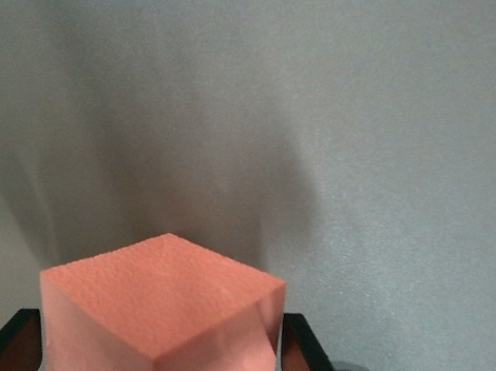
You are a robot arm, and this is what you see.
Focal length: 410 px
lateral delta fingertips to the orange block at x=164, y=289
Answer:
Should be 0.3 centimetres to the right.
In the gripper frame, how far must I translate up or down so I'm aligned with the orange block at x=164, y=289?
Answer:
Approximately 3.1 centimetres up.
